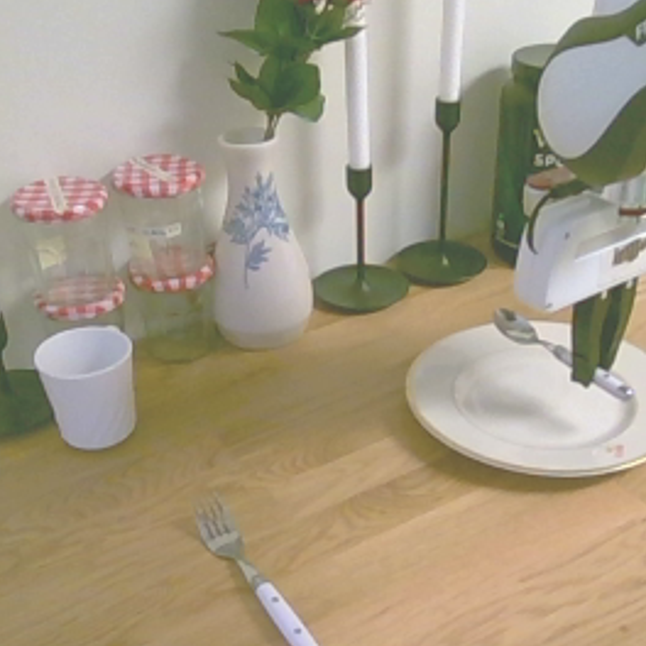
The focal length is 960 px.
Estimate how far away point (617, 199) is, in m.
0.719
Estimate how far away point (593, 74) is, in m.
0.564
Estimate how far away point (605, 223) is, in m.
0.734
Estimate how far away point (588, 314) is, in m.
0.803
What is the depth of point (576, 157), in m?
0.595
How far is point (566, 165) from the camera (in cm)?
60.9
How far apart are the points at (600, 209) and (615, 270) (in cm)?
6.4
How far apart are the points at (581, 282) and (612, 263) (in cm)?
3.6
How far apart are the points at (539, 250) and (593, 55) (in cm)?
17.6
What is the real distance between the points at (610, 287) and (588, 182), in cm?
19.1
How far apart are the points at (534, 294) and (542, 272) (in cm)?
1.9
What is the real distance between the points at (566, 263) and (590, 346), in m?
0.115
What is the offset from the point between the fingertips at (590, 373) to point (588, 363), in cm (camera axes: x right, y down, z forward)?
-0.7, -0.7, -2.0
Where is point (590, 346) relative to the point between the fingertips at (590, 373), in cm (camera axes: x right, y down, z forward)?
-0.9, -2.0, -3.5
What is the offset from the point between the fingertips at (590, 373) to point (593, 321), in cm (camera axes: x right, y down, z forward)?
-1.2, -3.9, -5.3
